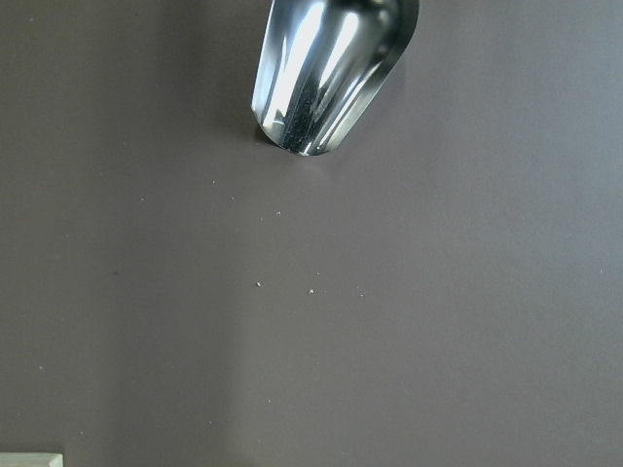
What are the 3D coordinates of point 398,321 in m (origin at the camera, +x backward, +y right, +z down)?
(-0.338, 0.065, 0.067)

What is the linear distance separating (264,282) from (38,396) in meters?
0.187

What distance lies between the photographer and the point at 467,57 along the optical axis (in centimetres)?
34.0

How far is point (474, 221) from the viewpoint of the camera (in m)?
0.340

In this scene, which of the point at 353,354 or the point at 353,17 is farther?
the point at 353,354

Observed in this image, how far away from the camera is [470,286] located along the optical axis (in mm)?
340

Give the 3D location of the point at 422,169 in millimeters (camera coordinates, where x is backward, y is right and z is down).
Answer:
(-339, 83, -47)

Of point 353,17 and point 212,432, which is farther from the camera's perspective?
point 212,432

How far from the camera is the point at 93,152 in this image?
0.334 metres

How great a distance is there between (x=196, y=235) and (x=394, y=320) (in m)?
0.162

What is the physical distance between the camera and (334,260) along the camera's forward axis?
0.337 m

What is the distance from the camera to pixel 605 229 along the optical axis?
0.342 m

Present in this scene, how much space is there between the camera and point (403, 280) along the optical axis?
0.338 m

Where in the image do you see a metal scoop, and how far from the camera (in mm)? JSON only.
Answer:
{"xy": [327, 67], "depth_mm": 315}

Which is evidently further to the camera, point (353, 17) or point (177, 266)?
point (177, 266)

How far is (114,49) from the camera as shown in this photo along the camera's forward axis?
1.097 feet

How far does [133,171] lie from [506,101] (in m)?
0.285

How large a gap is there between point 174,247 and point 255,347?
96 millimetres
